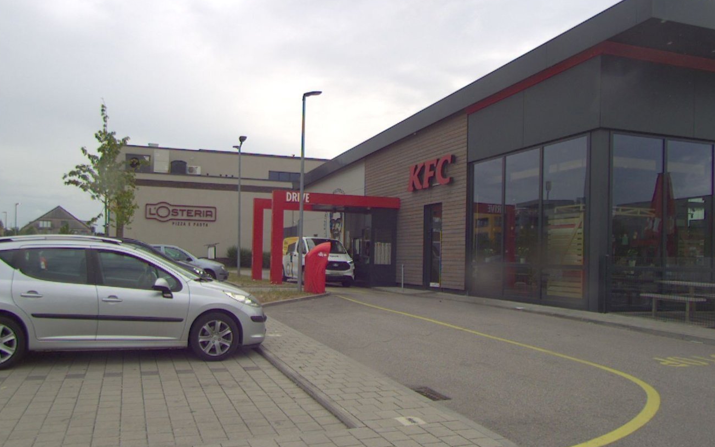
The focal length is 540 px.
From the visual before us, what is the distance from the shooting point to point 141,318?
637 cm

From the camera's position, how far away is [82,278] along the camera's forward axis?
6.08 metres

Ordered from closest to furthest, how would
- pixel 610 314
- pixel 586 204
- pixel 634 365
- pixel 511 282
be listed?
1. pixel 634 365
2. pixel 610 314
3. pixel 586 204
4. pixel 511 282

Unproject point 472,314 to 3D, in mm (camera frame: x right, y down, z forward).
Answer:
(2430, 1885, 11866)

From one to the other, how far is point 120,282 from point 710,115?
14.7 metres

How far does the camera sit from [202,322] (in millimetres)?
6724

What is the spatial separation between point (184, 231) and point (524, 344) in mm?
36864

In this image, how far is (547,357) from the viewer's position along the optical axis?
7.64m

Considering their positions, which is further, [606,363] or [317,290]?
[317,290]

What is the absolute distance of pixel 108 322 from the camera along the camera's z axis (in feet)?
20.2

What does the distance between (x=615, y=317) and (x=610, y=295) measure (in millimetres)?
1572

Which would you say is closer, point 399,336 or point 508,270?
point 399,336

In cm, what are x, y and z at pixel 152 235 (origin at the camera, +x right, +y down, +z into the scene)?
(-1600, 84, 4064)

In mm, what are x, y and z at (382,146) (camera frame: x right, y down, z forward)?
(969, -3106, 23132)

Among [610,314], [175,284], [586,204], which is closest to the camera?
[175,284]

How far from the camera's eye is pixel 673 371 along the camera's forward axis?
6.97m

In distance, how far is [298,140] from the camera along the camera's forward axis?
16.3m

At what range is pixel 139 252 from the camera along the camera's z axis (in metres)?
6.50

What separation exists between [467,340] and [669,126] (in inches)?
351

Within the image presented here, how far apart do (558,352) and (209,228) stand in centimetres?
3747

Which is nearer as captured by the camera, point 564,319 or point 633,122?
point 564,319

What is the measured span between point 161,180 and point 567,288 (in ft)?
103

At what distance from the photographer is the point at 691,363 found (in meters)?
7.45
